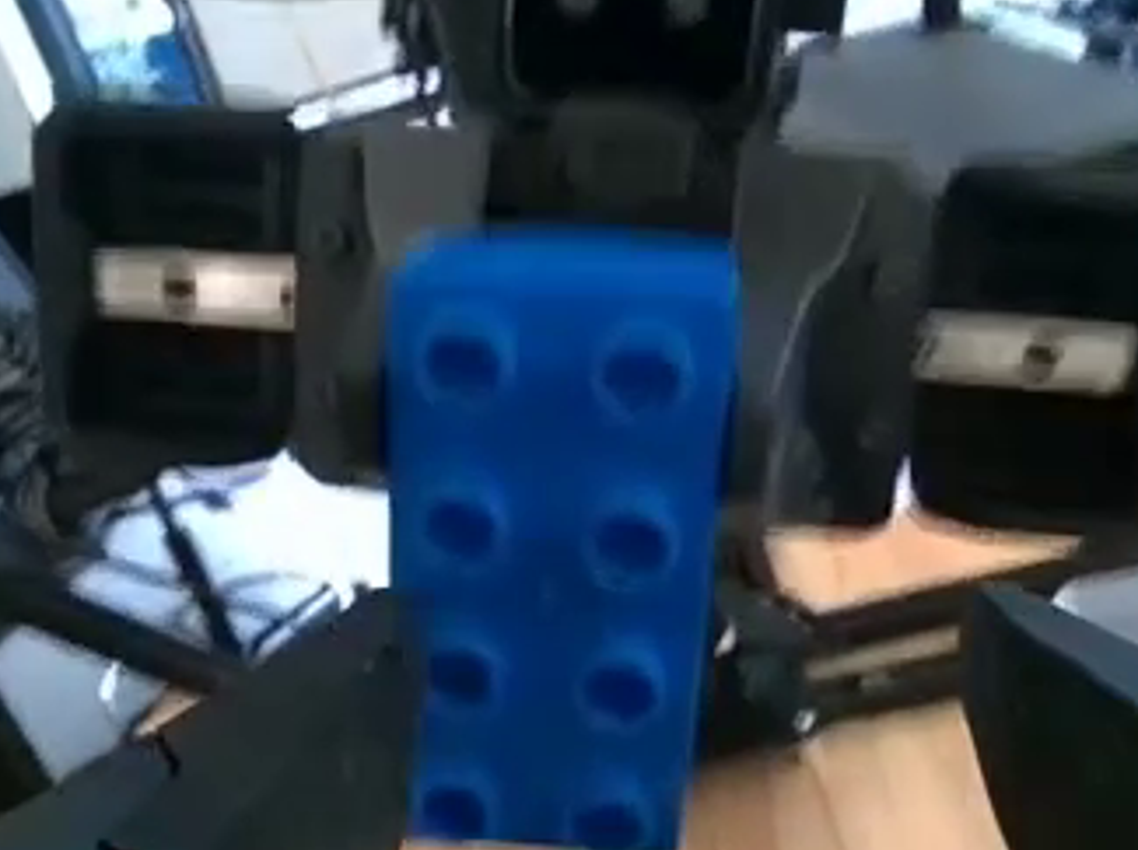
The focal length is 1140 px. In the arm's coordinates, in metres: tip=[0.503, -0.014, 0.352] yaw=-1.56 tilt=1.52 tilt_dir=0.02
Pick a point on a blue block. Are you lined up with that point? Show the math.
Blue block: at (561, 330)
Where the gripper would land if lowered vertically: (705, 630)
Offset right in the image: about -0.007 m
Offset up in the image: about 0.008 m
Image right, in the arm's axes = (cos(yaw), sin(yaw)) = (cos(-1.56), sin(-1.56)) = (0.011, -1.000)
Image up, in the arm's axes = (-sin(yaw), cos(yaw)) = (1.000, 0.011)
Move = offset right * image right + offset up * image up = -0.007 * (0.011, -1.000) + 0.008 * (1.000, 0.011) = (0.008, 0.007) m
Goal = tip + move = (0.503, -0.014) + (0.008, 0.007) = (0.511, -0.007) m
Length of the move = sqrt(0.008^2 + 0.007^2) = 0.011 m
Lined up (within 0.02 m)? 0.011 < 0.02, so yes
